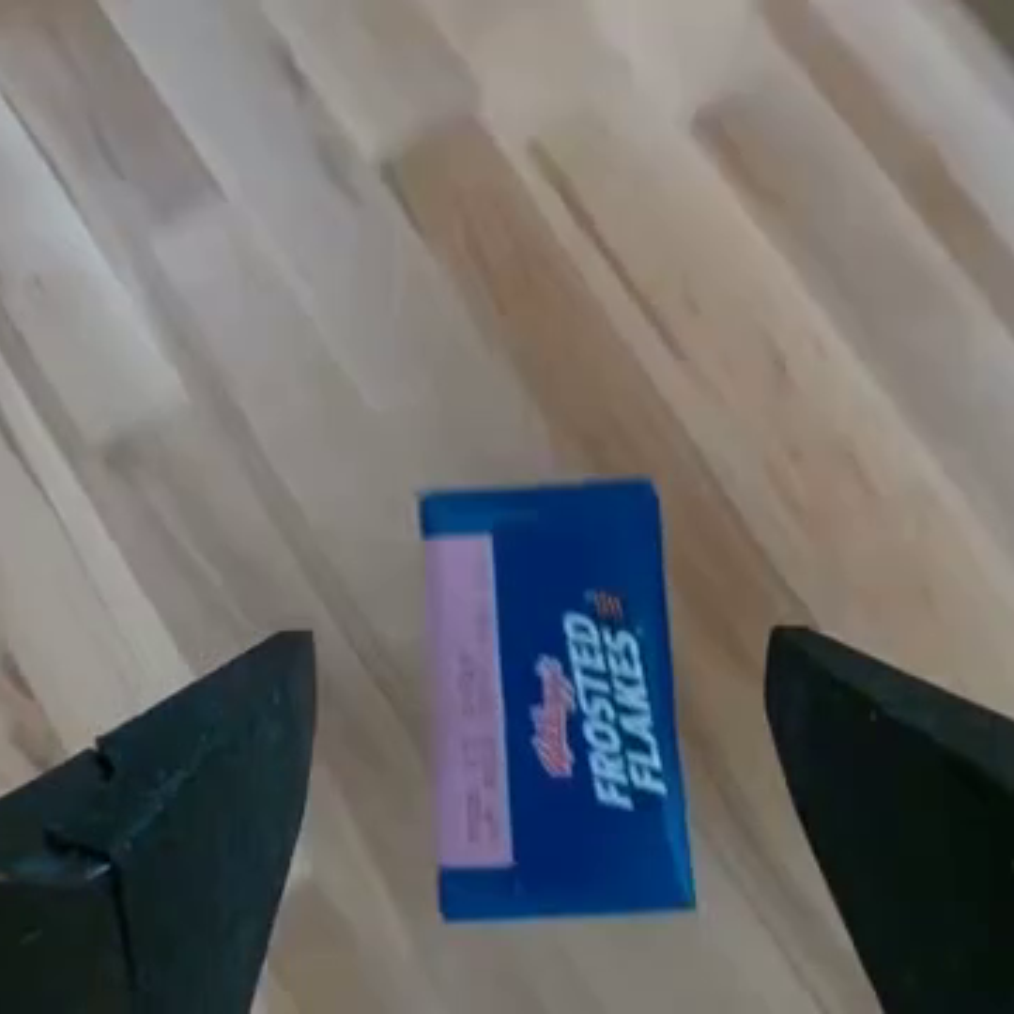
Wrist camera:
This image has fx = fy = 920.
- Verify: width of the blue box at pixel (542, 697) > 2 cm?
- yes
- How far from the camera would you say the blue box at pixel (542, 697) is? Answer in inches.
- roughly 6.0 in
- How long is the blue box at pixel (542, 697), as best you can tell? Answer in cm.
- roughly 7.0 cm
